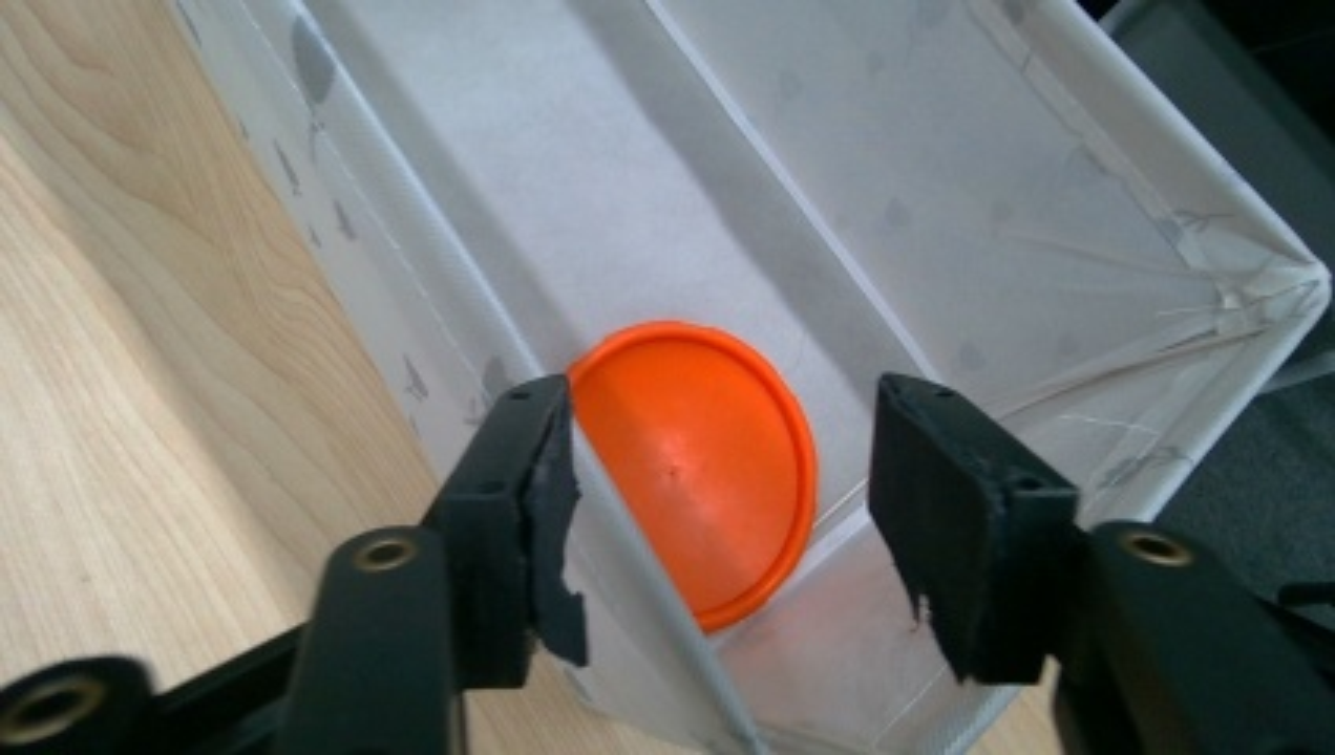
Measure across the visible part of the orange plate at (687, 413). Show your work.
Physical size ~ 14.5 cm
Edge pixels: (637, 328), (786, 576)
Apparent size = sqrt((786 - 637)**2 + (576 - 328)**2) = 289 px
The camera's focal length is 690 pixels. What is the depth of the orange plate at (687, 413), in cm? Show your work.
Depth = focal length * physical size / apparent size = 690 * 14.5 / 289 = 34.6 cm
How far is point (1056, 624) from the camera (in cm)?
7.4
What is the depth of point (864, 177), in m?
0.394
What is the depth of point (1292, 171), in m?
1.227
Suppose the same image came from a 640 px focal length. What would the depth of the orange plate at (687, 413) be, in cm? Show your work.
Depth = focal length * physical size / apparent size = 640 * 14.5 / 289 = 32.1 cm
